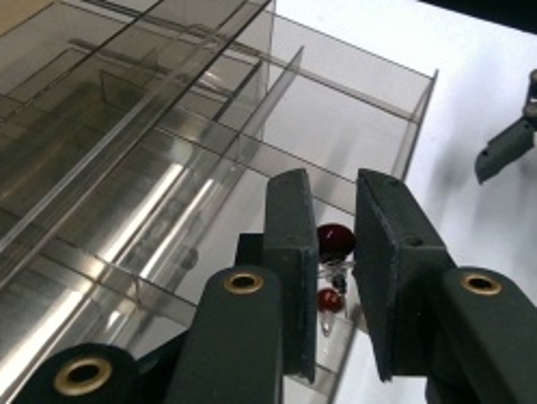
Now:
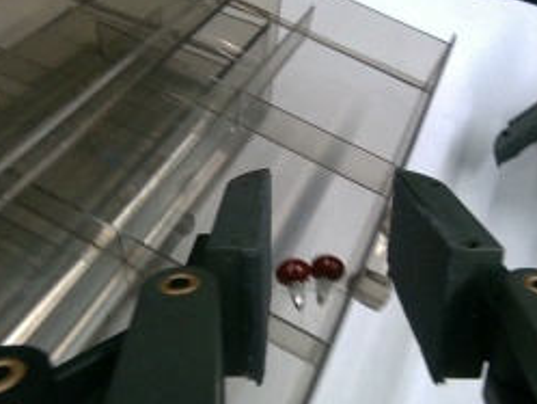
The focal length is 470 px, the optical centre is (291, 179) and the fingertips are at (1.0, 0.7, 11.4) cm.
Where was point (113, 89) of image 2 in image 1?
[127, 136]
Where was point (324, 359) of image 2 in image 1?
[335, 388]
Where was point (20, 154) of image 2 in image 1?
[43, 206]
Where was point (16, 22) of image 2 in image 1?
[13, 67]
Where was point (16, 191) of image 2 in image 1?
[41, 243]
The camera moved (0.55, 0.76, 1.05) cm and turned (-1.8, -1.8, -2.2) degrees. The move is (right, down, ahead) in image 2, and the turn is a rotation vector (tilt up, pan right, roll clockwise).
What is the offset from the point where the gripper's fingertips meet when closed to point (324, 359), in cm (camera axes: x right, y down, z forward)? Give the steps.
Match in image 1: (335, 388)
Lens distortion: small
With the camera's turn undone = (335, 388) rotated by (1.8, 1.8, 2.2) degrees = (342, 373)
Shift in x = 342 − 324 = 18 px
Pixels from centre = 342 − 291 = 51 px
Depth = (focal length × move right − pixels from centre × move ahead) / shift = (470 × 0.55 − 51 × 1.05) / 18 = (258.5 − 53.55) / 18 = 204.95 / 18 = 11.4 cm
Right of the camera = (x − centre x) × depth / focal length = (324 − 291) × 11.4 / 470 = 0.8 cm
Down from the camera = (y − centre y) × depth / focal length = (359 − 179) × 11.4 / 470 = 4.4 cm
From the fingertips = (right, down, depth) − fingertips = (0.8, 4.4, 11.4) − (1.0, 0.7, 11.4) = (-0.2, 3.7, 0.0) cm
Between the fingers? no
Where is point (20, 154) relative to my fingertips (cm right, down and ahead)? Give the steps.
Match in image 1: (43, 206)
Lens distortion: small
With the camera's turn undone = (43, 206) rotated by (1.8, 1.8, 2.2) degrees = (61, 182)
Shift in x = 61 − 20 = 41 px
Pixels from centre = 61 − 291 = -230 px
Depth = (focal length × move right − pixels from centre × move ahead) / shift = (470 × 0.55 − (-230) × 1.05) / 41 = (258.5 − (-241.5)) / 41 = 500 / 41 = 12.2 cm
Right of the camera = (x − centre x) × depth / focal length = (20 − 291) × 12.2 / 470 = -7.0 cm
Down from the camera = (y − centre y) × depth / focal length = (154 − 179) × 12.2 / 470 = -0.6 cm
From the fingertips = (right, down, depth) − fingertips = (-7.0, -0.6, 12.2) − (1.0, 0.7, 11.4) = (-8.0, -1.3, 0.8) cm
Between the fingers? no
